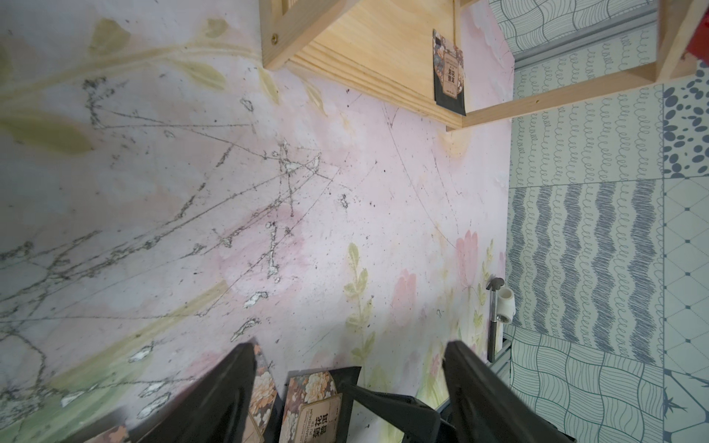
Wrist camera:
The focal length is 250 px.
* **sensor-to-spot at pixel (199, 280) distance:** 155 mm
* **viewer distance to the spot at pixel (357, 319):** 255 mm
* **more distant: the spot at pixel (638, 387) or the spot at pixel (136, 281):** the spot at pixel (638, 387)
